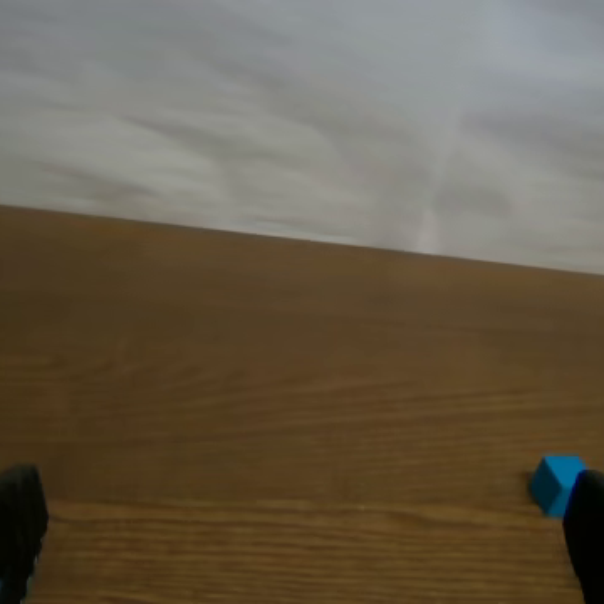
you're the gripper. is the blue cube less than 220mm from your fingertips? Return a boolean.
Answer:
False
